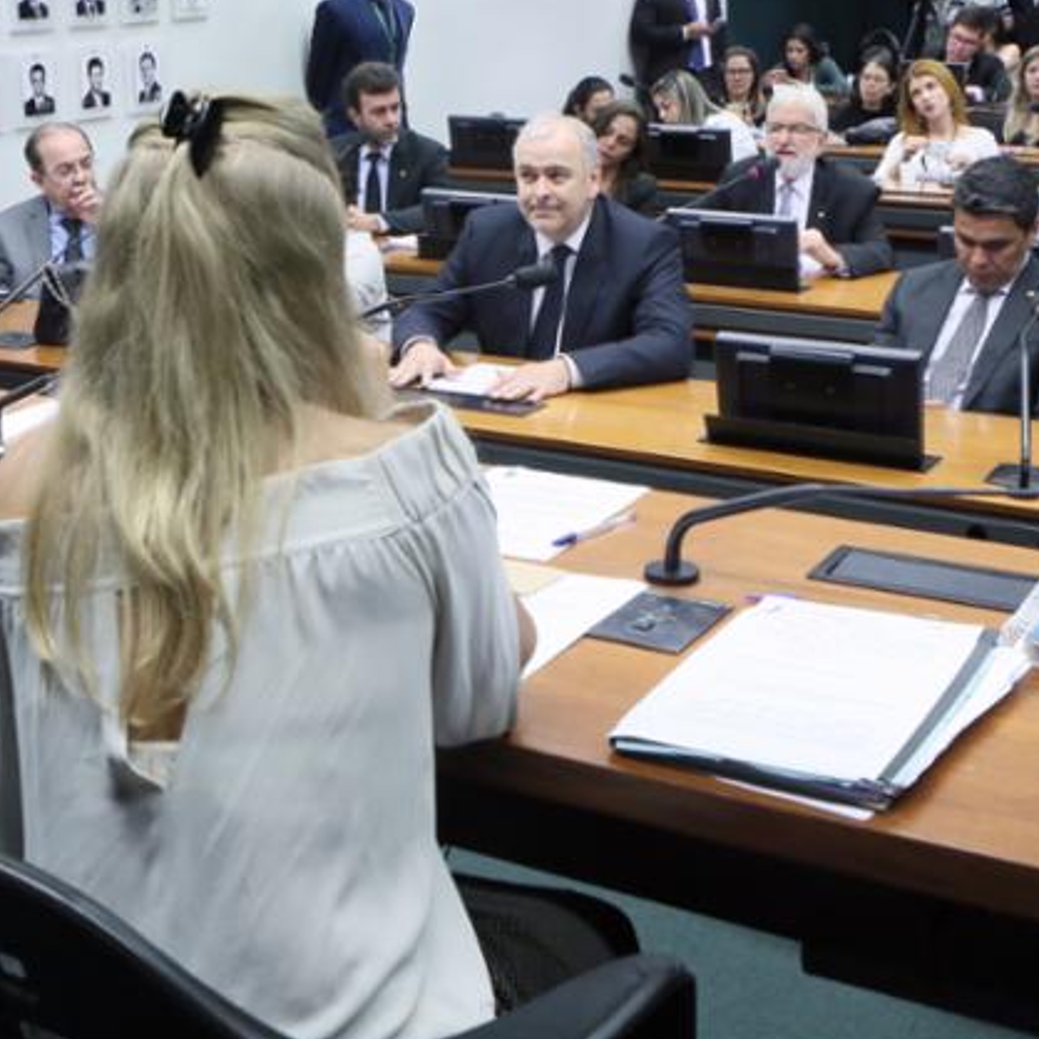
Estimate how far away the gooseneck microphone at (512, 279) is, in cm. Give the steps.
Opposite edges: (363, 314), (561, 266)
Physical size parallel to the image plane ≈ 35.5 cm
Apparent size = √((561 − 363)² + (314 − 266)²) = 204 px
Focal length ≈ 1770 px
Depth = focal length × physical size / apparent size = 1770 × 35.5 / 204 = 308.0 cm
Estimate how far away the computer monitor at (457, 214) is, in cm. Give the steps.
Opposite edges: (421, 204), (513, 204)
Physical size parallel to the image plane ≈ 27.7 cm
Apparent size = 513 − 421 = 92 px
Depth = focal length × physical size / apparent size = 1770 × 27.7 / 92 = 532.9 cm
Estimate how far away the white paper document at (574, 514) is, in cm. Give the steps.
Opposite edges: (483, 475), (641, 500)
Physical size parallel to the image plane ≈ 21.8 cm
Apparent size = √((641 − 483)² + (500 − 475)²) = 160 px
Depth = focal length × physical size / apparent size = 1770 × 21.8 / 160 = 241.2 cm
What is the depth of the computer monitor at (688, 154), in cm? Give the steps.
Opposite edges: (643, 152), (733, 157)
Physical size parallel to the image plane ≈ 34.7 cm
Apparent size = √((733 − 643)² + (157 − 152)²) = 90 px
Depth = focal length × physical size / apparent size = 1770 × 34.7 / 90 = 682.4 cm
